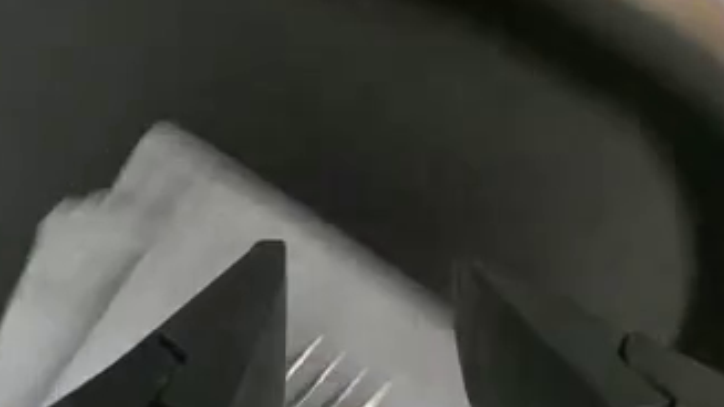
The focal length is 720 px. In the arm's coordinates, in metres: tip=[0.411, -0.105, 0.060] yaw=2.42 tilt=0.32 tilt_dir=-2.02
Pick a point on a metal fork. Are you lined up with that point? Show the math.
Metal fork: at (326, 394)
Spot straight below the gripper: (385, 218)
Gap right in the image ≈ -0.014 m
Gap up in the image ≈ -0.042 m
Image right, in the arm's axes = (cos(yaw), sin(yaw)) = (cos(2.42), sin(2.42)) = (-0.751, 0.661)
Image up, in the arm's axes = (-sin(yaw), cos(yaw)) = (-0.661, -0.751)
Move = gap right * image right + gap up * image up = -0.014 * (-0.751, 0.661) + (-0.042) * (-0.661, -0.751) = (0.038, 0.022) m
Goal = tip + move = (0.411, -0.105) + (0.038, 0.022) = (0.449, -0.083) m
Length of the move = sqrt(0.038^2 + 0.022^2) = 0.044 m
Lined up (within 0.02 m)? 0.044 >= 0.02, so no
